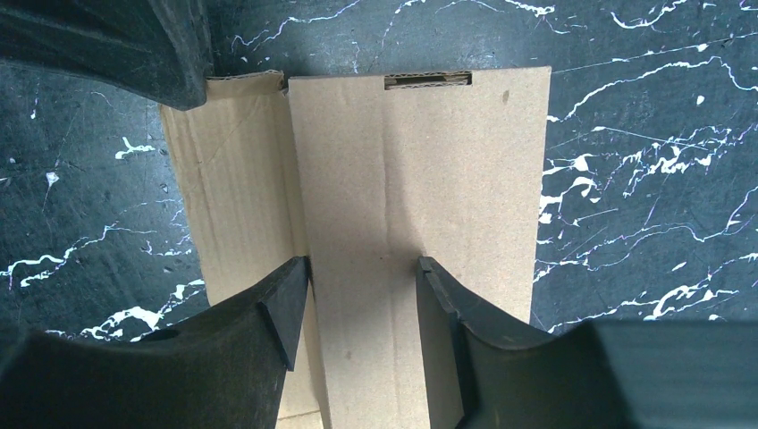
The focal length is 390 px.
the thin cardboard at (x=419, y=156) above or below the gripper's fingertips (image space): above
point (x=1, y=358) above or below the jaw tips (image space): below
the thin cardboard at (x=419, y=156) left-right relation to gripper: right
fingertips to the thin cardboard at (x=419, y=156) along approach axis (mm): 21
